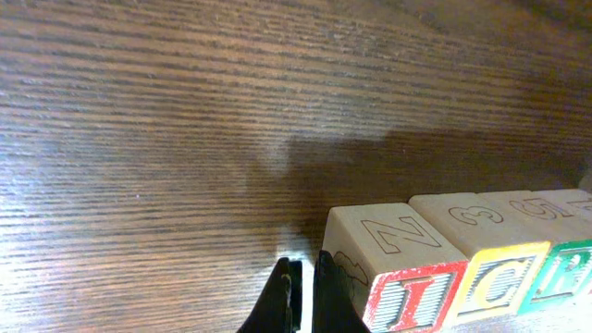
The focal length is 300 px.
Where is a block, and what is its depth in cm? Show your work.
Position in the image: (401, 264)
Edges: (340, 267), (465, 267)
Size in pixels = 465 − 340 = 125 px
True size ≈ 3.4 cm
Distance = focal length × true size / size in pixels = 300 × 3.4 / 125 = 8.2 cm
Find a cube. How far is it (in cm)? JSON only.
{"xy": [561, 280], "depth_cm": 9.9}
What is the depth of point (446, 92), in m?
0.092
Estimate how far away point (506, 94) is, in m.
0.099
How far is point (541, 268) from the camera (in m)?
0.093
